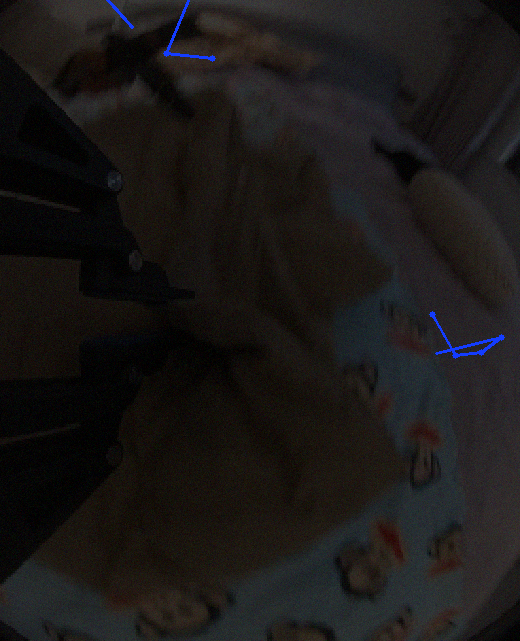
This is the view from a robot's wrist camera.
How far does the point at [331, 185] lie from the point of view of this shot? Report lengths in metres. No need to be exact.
It's about 0.37 meters away.

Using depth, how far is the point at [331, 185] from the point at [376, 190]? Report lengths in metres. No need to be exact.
It's about 0.17 meters.

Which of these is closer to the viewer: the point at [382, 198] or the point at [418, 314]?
The point at [418, 314] is the nearer one.

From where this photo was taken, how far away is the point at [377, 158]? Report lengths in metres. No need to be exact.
0.62 meters from the camera.

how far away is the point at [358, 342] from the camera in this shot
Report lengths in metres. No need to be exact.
Close to 0.24 meters.

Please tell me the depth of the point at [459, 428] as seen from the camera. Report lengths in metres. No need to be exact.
0.23 meters or so.

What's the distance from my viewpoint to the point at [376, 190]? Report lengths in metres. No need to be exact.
Estimated at 0.46 meters.

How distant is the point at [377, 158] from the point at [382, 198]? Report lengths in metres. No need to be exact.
About 0.32 meters, straight-line.

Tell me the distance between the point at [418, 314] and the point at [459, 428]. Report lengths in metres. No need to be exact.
Looks like 0.16 meters.

